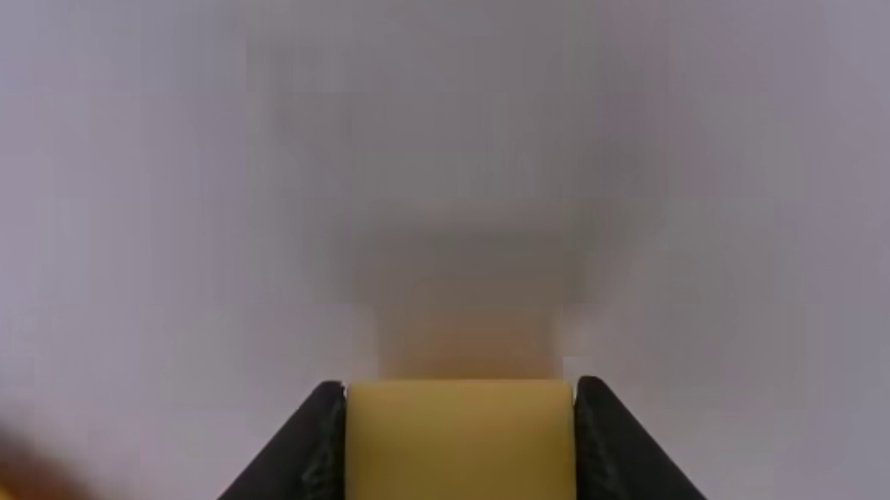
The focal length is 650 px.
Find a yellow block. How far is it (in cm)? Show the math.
Pixel: (459, 464)
Endpoints: (347, 474), (573, 474)
Size in the image = 573 - 347 = 226 px
Real size ≈ 2.9 cm
Depth = focal length × real size / size in the image = 650 × 2.9 / 226 = 8.3 cm
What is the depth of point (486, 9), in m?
0.084
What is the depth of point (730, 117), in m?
0.090
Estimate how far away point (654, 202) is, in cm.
9.7
